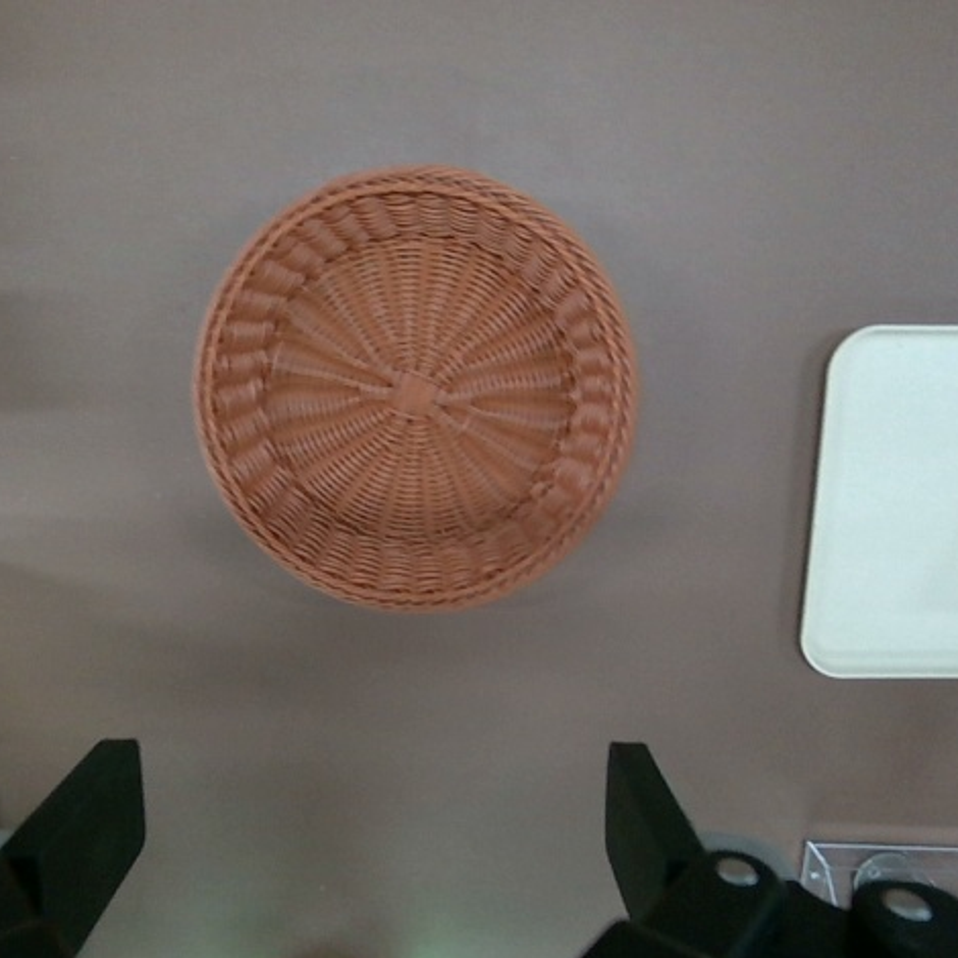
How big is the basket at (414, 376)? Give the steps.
Real span ≈ 29.0 cm
Edge pixels: (414, 168), (414, 608)
Span in the image = 608 − 168 = 440 px
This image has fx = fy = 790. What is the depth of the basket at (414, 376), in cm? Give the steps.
Depth = focal length × real span ÷ span in the image = 790 × 29.0 ÷ 440 = 52.1 cm
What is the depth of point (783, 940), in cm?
9.7
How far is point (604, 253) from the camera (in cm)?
55.4
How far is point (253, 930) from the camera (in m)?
0.672
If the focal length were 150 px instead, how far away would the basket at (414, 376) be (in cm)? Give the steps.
Depth = focal length × real span ÷ span in the image = 150 × 29.0 ÷ 440 = 9.9 cm
